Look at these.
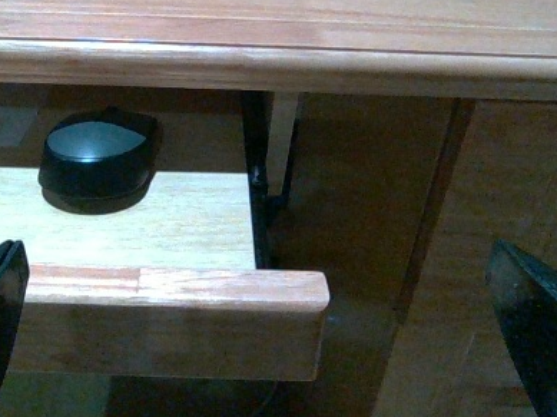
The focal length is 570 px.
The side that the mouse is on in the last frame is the left.
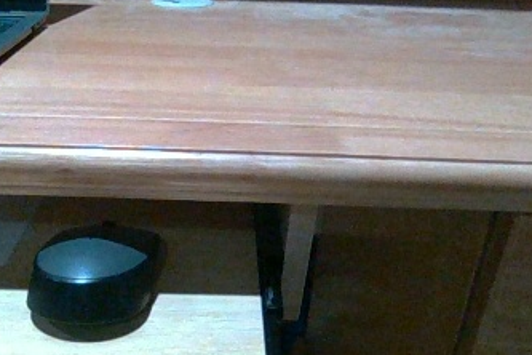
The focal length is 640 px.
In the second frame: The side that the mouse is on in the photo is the left.
